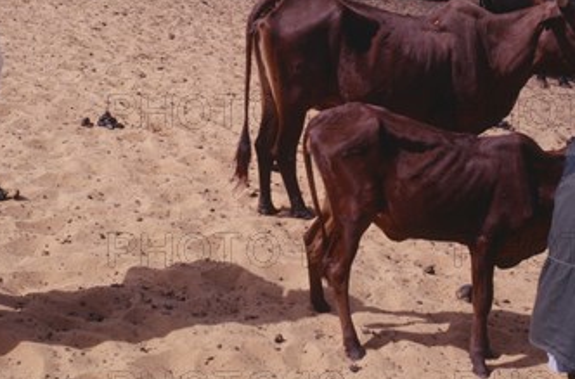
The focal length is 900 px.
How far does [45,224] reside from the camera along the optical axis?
18.5 feet

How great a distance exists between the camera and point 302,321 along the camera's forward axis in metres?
4.87

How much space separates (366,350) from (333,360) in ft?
0.73

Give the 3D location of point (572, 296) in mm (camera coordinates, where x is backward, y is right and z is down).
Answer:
(-3691, 1156, 435)

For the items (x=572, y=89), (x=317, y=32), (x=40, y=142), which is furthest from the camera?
(x=572, y=89)

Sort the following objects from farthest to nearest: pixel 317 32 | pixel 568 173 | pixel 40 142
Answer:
pixel 40 142 > pixel 317 32 > pixel 568 173

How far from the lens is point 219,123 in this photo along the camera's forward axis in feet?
26.1

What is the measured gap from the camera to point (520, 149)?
4.23 m

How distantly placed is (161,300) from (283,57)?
189cm

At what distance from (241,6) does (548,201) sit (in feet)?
35.6

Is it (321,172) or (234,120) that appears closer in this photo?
(321,172)

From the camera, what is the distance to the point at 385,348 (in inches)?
184

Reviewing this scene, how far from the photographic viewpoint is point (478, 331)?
4482mm

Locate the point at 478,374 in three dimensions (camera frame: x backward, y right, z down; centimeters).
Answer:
(-448, 94, 91)

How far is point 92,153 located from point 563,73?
11.3 ft

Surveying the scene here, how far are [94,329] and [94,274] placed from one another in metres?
0.61

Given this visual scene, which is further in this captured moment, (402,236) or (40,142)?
(40,142)

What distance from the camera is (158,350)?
4.44 m

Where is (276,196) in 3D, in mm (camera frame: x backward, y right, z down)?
(-6655, -84, 50)

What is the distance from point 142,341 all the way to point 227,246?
122 centimetres

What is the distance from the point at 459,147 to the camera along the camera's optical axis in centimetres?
428

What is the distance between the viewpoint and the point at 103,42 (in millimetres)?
10310

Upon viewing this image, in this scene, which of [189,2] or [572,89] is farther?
[189,2]
